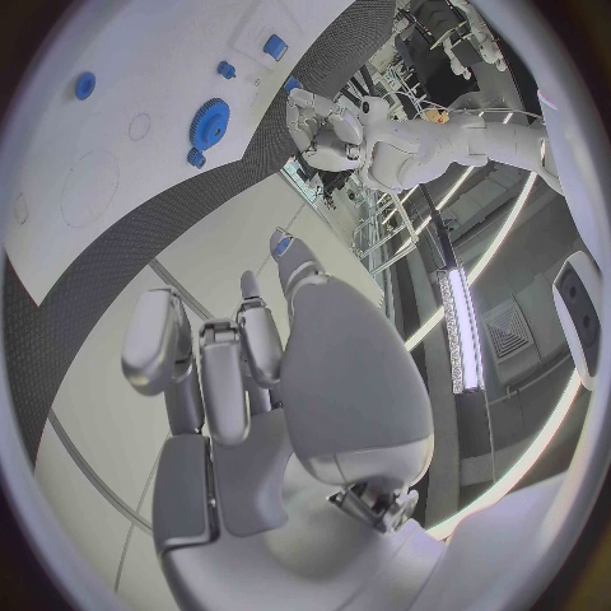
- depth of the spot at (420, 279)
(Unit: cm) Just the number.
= 224.6
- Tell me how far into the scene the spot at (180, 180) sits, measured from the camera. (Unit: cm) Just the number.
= 18.6
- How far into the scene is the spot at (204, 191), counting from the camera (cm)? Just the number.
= 27.4
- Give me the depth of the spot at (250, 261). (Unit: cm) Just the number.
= 88.3
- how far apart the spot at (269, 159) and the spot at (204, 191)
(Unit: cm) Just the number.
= 27.3
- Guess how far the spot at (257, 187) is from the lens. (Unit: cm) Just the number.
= 96.6
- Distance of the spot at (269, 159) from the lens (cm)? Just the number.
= 45.5
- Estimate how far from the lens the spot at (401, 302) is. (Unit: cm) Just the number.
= 242.9
